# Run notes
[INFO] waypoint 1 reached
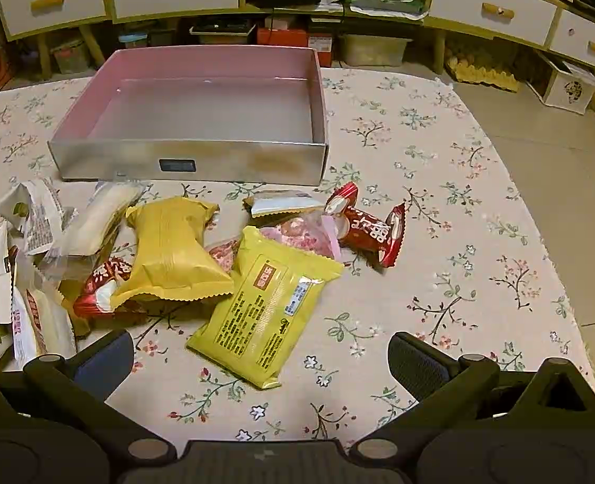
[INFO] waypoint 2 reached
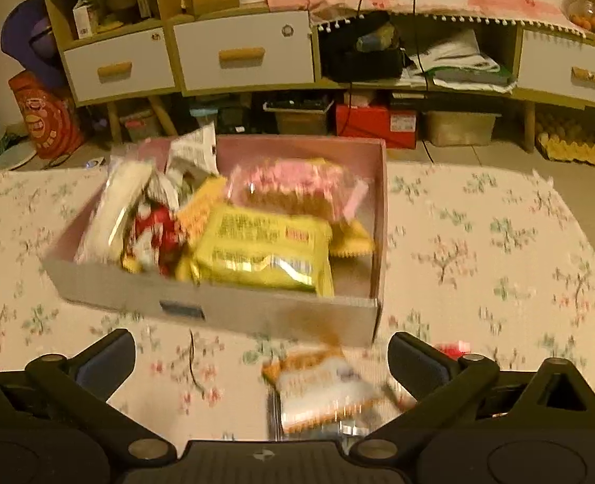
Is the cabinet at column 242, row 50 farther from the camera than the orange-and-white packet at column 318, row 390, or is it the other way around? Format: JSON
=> {"result": "cabinet"}
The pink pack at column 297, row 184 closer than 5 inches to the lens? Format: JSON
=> {"result": false}
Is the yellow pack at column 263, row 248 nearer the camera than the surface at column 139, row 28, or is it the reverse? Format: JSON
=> {"result": "yellow pack at column 263, row 248"}
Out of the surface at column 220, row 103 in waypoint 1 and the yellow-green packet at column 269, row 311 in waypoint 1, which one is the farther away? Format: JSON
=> {"result": "surface at column 220, row 103 in waypoint 1"}
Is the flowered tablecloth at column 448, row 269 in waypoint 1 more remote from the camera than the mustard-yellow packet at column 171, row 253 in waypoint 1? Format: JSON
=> {"result": true}
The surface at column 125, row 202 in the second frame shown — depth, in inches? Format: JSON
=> {"result_in": 11.0}
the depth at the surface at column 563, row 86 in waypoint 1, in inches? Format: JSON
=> {"result_in": 42.8}
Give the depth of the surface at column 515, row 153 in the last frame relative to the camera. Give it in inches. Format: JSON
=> {"result_in": 39.7}
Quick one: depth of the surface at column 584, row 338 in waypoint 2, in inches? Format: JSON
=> {"result_in": 8.7}
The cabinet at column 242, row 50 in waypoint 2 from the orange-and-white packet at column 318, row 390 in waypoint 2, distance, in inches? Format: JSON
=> {"result_in": 36.7}
